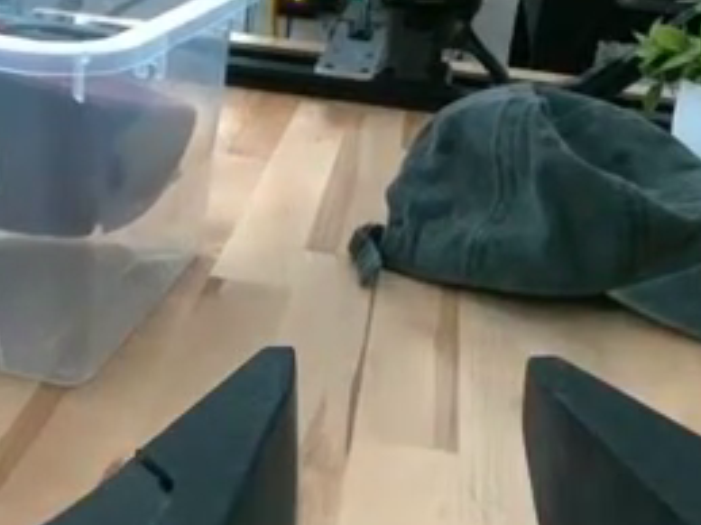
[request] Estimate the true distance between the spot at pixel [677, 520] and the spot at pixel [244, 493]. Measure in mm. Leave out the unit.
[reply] 34
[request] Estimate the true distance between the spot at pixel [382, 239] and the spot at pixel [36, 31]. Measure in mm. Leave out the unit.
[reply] 214
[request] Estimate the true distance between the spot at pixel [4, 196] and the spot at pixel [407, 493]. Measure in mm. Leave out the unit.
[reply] 199
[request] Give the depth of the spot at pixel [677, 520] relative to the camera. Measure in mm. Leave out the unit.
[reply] 69
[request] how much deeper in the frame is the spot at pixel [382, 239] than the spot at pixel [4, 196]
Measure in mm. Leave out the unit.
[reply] 133
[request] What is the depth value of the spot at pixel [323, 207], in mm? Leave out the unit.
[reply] 532
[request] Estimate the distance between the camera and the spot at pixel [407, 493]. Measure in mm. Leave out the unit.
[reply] 329
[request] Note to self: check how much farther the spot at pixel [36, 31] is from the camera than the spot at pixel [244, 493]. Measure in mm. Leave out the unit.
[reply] 383
